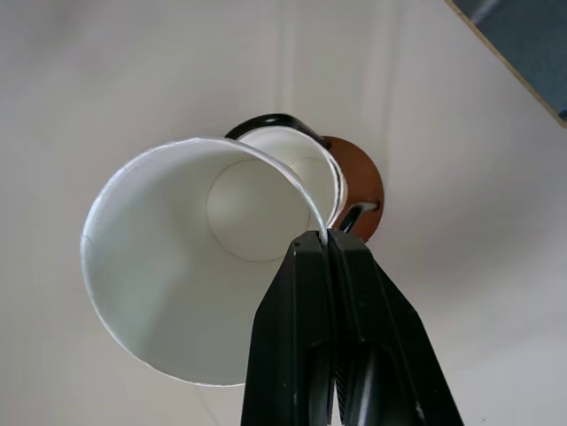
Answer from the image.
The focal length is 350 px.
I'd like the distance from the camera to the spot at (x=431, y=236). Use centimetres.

I'd estimate 27.3 centimetres.

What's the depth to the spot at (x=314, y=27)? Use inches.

Close to 11.8 inches.

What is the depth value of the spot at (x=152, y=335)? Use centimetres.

Around 10.7 centimetres.

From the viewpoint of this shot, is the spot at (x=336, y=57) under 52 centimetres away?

yes

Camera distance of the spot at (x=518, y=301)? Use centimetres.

Maybe 25.9 centimetres.

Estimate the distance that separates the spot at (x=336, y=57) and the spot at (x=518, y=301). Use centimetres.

I get 24.0 centimetres.

